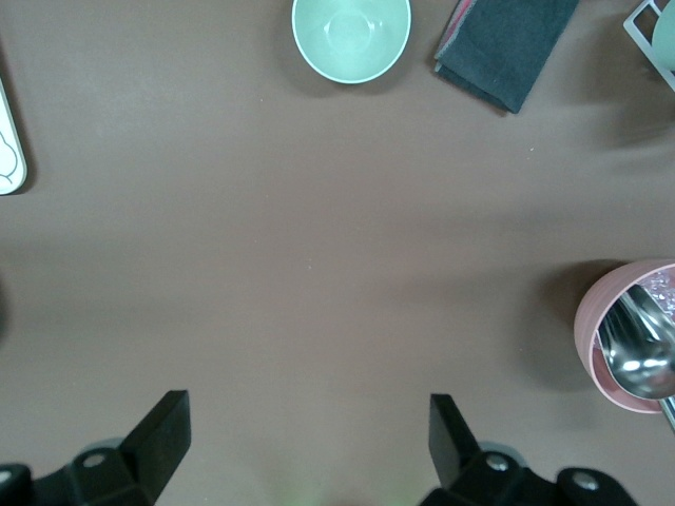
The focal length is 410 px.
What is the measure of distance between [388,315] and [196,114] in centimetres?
35.2

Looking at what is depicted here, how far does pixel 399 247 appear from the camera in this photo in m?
0.53

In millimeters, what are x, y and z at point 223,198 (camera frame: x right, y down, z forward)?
(-146, -70, 507)

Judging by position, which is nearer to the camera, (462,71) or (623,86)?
(462,71)

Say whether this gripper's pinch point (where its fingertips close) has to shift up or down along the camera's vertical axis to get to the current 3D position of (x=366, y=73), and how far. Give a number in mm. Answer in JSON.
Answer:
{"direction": "up", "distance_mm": 260}

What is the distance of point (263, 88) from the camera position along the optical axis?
47.4 cm

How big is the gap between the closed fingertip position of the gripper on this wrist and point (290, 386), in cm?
44.3

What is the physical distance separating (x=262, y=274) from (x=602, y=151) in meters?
0.46

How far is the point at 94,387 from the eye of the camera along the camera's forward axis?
22.62 inches

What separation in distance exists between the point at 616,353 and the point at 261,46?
57.3cm

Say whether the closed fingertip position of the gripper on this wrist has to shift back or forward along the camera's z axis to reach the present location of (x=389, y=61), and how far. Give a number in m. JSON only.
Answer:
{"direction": "forward", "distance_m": 0.271}

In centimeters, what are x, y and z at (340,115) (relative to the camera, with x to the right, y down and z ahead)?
(0.0, -16.6, 48.5)

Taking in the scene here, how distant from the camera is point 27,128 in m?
0.48

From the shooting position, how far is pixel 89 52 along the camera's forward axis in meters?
0.46

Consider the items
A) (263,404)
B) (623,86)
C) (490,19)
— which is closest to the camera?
(490,19)

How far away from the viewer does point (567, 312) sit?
56.6cm

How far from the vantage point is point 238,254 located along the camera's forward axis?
52.8 cm

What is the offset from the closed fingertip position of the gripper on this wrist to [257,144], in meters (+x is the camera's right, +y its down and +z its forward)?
(-0.088, -0.192, 0.327)

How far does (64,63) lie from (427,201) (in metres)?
0.45

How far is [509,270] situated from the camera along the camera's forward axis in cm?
54.6

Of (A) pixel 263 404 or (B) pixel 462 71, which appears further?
(A) pixel 263 404

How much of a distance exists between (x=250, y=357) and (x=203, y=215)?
0.21 m

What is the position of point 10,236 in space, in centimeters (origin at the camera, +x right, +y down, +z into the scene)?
(-41.8, -2.3, 51.2)

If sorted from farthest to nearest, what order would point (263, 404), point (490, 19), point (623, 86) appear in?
point (263, 404)
point (623, 86)
point (490, 19)

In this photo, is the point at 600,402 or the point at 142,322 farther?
the point at 600,402

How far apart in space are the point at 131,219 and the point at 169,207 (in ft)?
0.17

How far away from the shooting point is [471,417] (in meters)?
0.61
